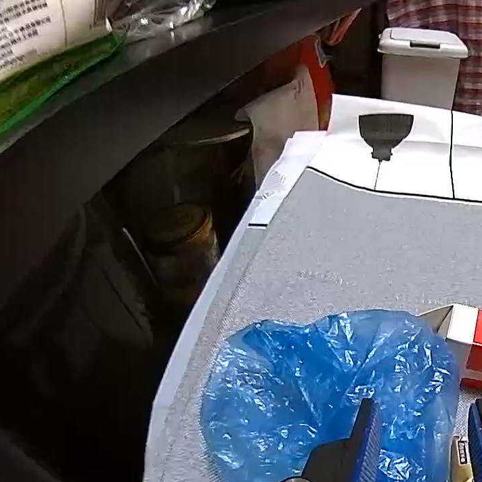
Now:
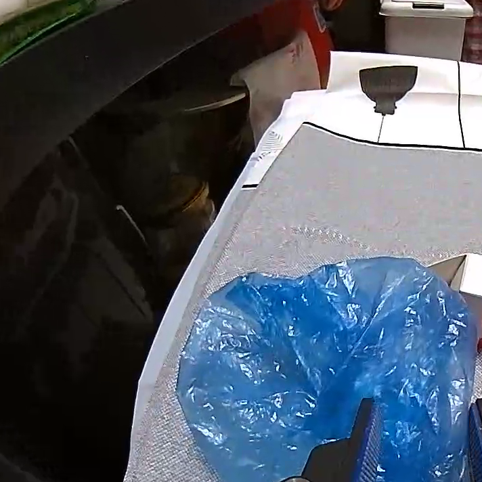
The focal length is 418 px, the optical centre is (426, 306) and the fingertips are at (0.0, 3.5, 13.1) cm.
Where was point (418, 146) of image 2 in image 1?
[411, 195]
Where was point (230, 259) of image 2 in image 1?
[243, 298]
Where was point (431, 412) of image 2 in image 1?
[418, 445]
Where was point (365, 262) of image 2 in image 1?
[363, 313]
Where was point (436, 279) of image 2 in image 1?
[424, 330]
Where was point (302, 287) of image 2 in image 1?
[308, 334]
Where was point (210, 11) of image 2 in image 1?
[226, 56]
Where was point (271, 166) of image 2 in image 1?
[278, 209]
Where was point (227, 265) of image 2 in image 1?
[241, 303]
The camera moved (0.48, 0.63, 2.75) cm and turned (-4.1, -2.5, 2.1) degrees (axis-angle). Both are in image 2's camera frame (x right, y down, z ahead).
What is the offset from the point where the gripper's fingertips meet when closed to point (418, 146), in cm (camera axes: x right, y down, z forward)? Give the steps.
Match in image 1: (411, 195)
Lens distortion: too large to triangulate
Depth by eye: about 30.8 cm
Right of the camera: about -0.6 cm
Down from the camera: about -12.5 cm
From the fingertips = (right, down, depth) - fingertips = (-0.6, -12.5, 30.8) - (0.0, 3.5, 13.1) = (-0.6, -16.0, 17.7) cm
Is that point where the fingertips would close? no
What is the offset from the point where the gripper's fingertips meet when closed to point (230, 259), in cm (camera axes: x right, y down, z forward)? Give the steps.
Match in image 1: (243, 298)
Lens distortion: too large to triangulate
Depth by eye: about 19.3 cm
Right of the camera: about -9.9 cm
Down from the camera: about -2.4 cm
From the fingertips = (right, down, depth) - fingertips = (-9.9, -2.4, 19.3) - (0.0, 3.5, 13.1) = (-9.9, -5.9, 6.2) cm
Is that point where the fingertips would close? no
